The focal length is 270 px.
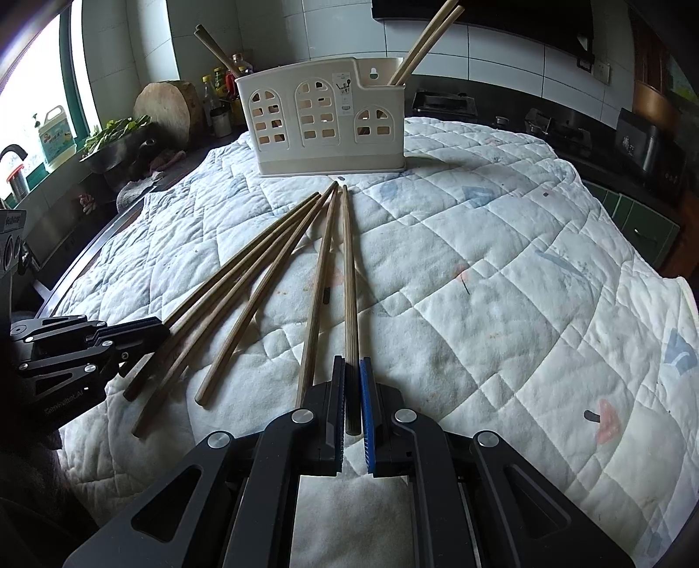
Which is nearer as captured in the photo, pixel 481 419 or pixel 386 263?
pixel 481 419

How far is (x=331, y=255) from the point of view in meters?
0.195

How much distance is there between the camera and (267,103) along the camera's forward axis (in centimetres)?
23.8

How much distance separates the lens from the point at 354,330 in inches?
5.61

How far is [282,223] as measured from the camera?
0.219m

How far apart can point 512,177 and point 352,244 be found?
0.253 metres

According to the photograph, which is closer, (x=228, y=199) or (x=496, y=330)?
(x=496, y=330)

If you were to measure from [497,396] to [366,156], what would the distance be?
0.275m

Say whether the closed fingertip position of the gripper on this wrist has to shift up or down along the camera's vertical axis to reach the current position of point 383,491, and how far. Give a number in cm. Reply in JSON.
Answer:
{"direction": "down", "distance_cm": 4.6}

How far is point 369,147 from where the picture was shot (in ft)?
0.887

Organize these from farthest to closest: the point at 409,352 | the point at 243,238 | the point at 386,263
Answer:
the point at 243,238 > the point at 386,263 > the point at 409,352

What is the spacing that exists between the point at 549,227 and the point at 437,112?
66.1cm

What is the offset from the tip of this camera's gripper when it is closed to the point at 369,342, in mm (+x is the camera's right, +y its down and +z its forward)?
(10, -12, 16)

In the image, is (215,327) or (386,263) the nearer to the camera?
(215,327)

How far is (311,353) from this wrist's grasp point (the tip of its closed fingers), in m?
0.024

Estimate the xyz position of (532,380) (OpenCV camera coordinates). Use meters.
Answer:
(0.100, 0.045, 0.116)

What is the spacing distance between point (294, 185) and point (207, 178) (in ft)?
0.663

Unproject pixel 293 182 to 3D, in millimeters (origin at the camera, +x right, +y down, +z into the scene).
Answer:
(-64, -134, 290)

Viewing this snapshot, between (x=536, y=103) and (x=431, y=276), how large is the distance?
1.142 m

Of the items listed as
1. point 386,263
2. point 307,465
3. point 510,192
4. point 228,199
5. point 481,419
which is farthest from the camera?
point 228,199

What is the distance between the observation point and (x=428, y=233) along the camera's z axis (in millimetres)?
204

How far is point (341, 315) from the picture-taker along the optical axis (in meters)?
0.159

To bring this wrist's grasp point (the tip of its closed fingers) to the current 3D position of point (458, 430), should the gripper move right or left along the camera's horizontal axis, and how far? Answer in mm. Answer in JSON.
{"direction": "right", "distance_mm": 50}

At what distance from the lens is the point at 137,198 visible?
459mm

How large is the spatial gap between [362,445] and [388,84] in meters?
0.311

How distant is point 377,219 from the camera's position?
223mm

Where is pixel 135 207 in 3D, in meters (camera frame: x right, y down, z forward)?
(-0.459, -0.195, 0.421)
